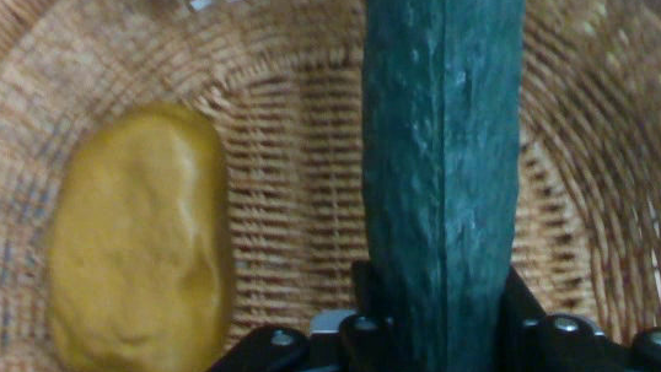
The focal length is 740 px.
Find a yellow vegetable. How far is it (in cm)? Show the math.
Location: (139, 252)
Endpoints: (48, 253), (230, 249)
Span in pixels = √((230 − 48)² + (253 − 249)²) = 182 px
Actual span ≈ 5.4 cm
Distance = focal length × actual span / span in pixels = 740 × 5.4 / 182 = 22.0 cm
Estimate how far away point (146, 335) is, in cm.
21.7
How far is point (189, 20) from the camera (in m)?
0.273
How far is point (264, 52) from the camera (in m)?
0.282
